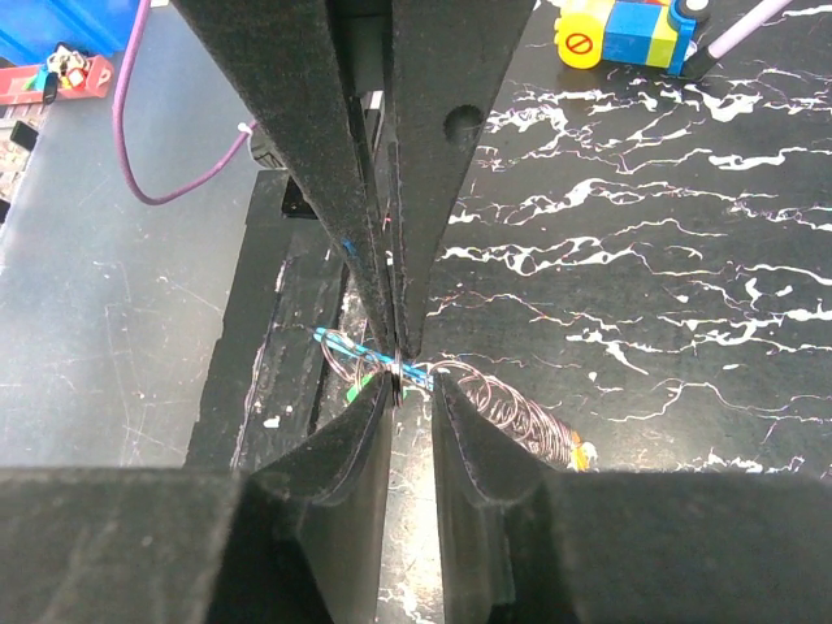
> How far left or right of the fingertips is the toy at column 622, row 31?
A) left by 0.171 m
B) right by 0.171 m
B
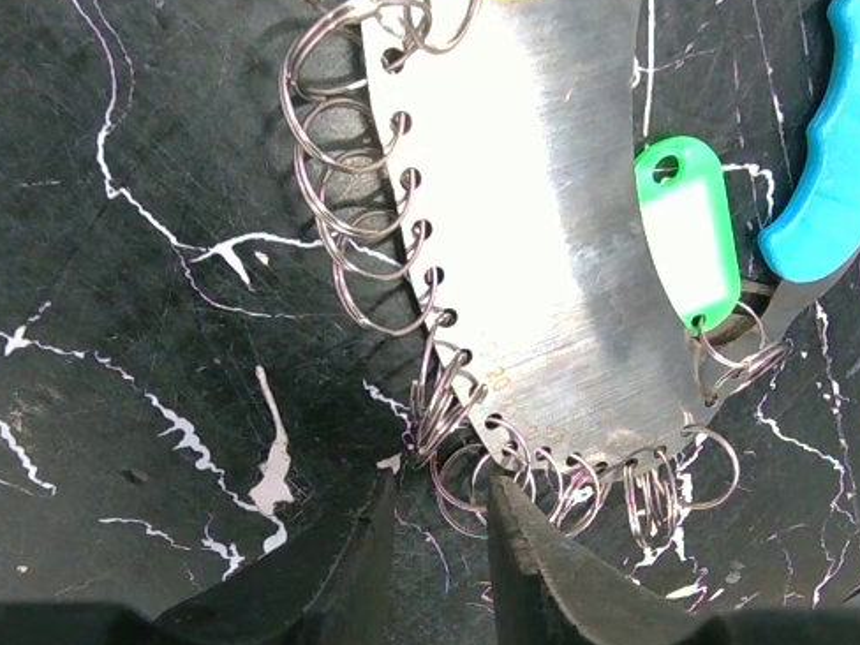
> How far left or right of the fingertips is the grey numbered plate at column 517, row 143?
right by 0.015 m
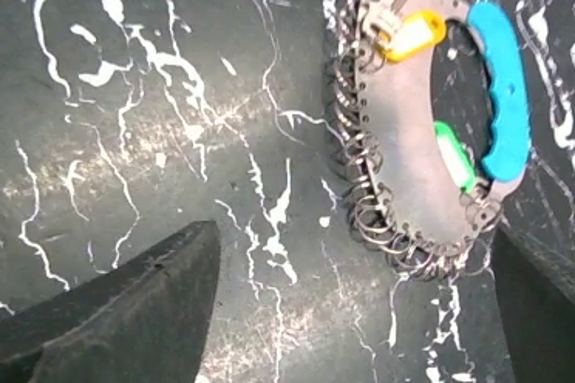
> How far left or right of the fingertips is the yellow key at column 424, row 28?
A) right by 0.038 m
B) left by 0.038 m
A
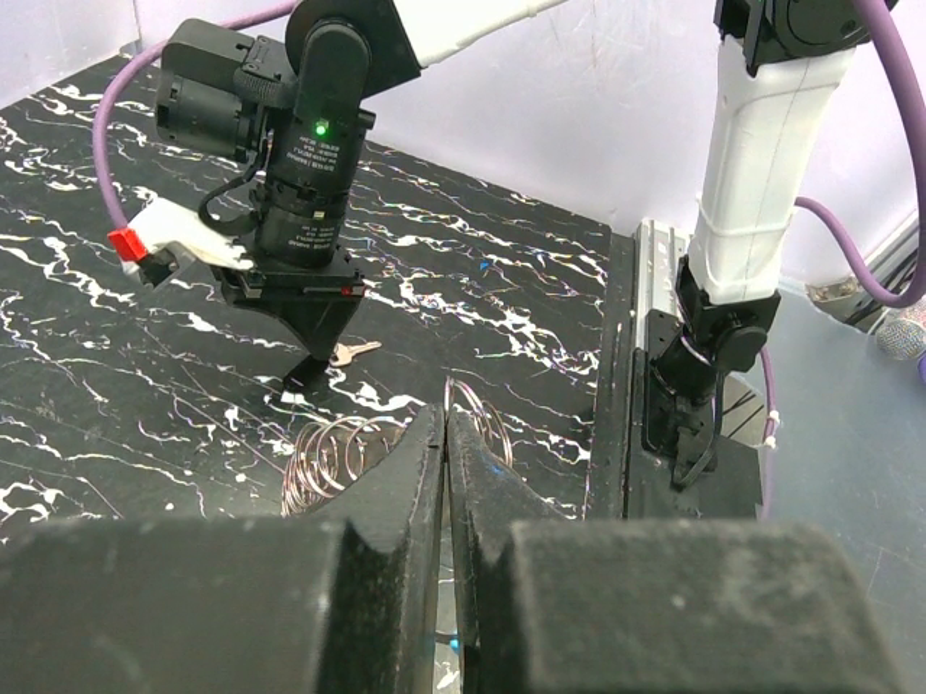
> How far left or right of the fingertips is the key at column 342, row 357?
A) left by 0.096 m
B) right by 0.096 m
A
